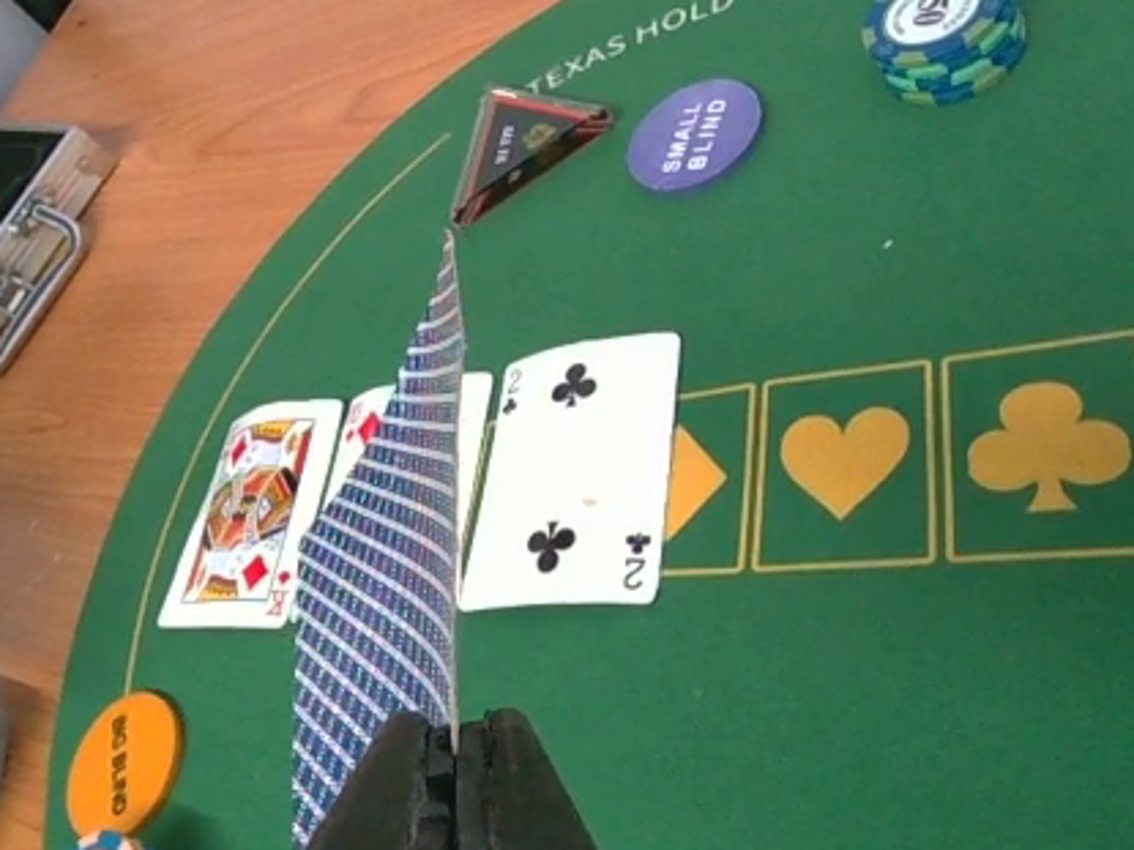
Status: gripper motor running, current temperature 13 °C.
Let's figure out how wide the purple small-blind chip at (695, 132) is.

About 4.7 centimeters.

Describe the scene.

A dark gripper holds a patterned playing card over a green poker mat on a wooden surface. Face-up cards lie in a row on the mat, with round markers, poker chips and a dark triangular object around them. Part of a silver-edged case is visible at the left.

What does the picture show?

A gripper is holding a playing card above a green Texas Hold'em mat with cards and chips on it.

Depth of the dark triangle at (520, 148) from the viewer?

About 39.6 centimeters.

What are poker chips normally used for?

Placing bets in card games.

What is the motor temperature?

The gripper motor temperature is 13 °C.

